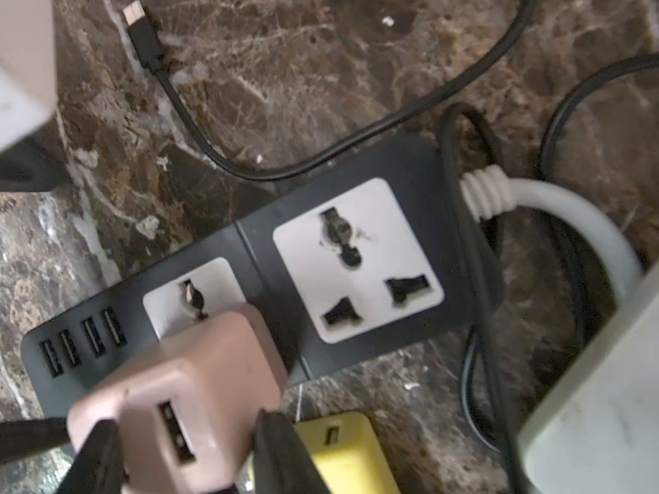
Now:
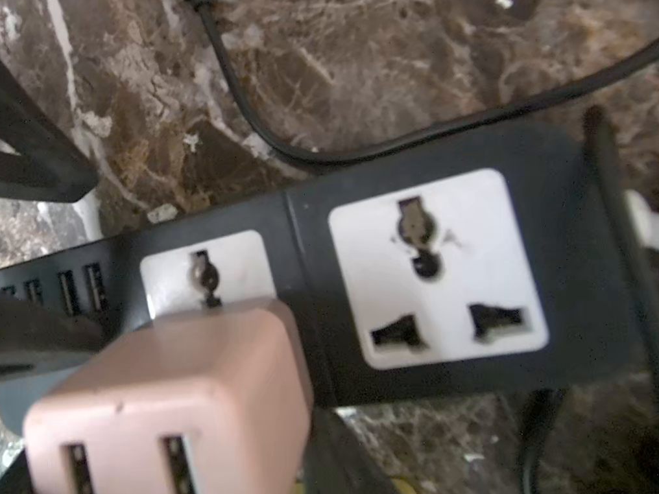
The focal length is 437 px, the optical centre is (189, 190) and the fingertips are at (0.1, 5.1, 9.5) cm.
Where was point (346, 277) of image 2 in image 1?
[294, 278]
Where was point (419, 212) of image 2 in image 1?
[337, 218]
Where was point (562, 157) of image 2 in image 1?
[424, 161]
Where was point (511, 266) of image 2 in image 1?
[407, 246]
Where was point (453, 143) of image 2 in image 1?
[349, 164]
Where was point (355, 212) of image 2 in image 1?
[291, 228]
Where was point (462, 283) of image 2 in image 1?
[376, 266]
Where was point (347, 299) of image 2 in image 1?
[298, 294]
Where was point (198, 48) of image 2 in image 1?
[158, 86]
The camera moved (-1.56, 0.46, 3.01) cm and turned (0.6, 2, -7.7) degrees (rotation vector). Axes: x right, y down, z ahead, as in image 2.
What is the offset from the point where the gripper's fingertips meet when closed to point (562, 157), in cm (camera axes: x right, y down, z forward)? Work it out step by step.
Match in image 1: (424, 161)
Lens distortion: small
With the camera's turn undone = (424, 161) rotated by (-0.6, -2, 7.7) degrees = (406, 196)
Parallax in x = 406 - 562 = -156 px
Pixels from centre = 406 - 189 = 217 px
Depth = (focal length * move right - pixels from centre * move ahead) / parallax = (437 * (-1.56) - 217 * 3.01) / (-156) = (-681.72 - 653.17) / (-156) = -1334.89 / (-156) = 8.6 cm
Right of the camera = (x - centre x) * depth / focal length = (562 - 189) * 8.6 / 437 = 7.3 cm
Down from the camera = (y - centre y) * depth / focal length = (157 - 190) * 8.6 / 437 = -0.6 cm
From the fingertips = (right, down, depth) - fingertips = (7.3, -0.6, 8.6) - (0.1, 5.1, 9.5) = (7.2, -5.7, -0.9) cm
Would closing now pinch that exact spot? no
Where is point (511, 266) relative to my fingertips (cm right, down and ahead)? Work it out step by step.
Match in image 1: (407, 246)
Lens distortion: small
With the camera's turn undone = (407, 246) rotated by (-0.6, -2, 7.7) degrees = (379, 277)
Parallax in x = 379 - 511 = -132 px
Pixels from centre = 379 - 189 = 190 px
Depth = (focal length * move right - pixels from centre * move ahead) / parallax = (437 * (-1.56) - 190 * 3.01) / (-132) = (-681.72 - 571.9) / (-132) = -1253.62 / (-132) = 9.5 cm
Right of the camera = (x - centre x) * depth / focal length = (511 - 189) * 9.5 / 437 = 7.0 cm
Down from the camera = (y - centre y) * depth / focal length = (266 - 190) * 9.5 / 437 = 1.7 cm
From the fingertips = (right, down, depth) - fingertips = (7.0, 1.7, 9.5) - (0.1, 5.1, 9.5) = (6.9, -3.4, 0.0) cm
Would closing now pinch that exact spot? no
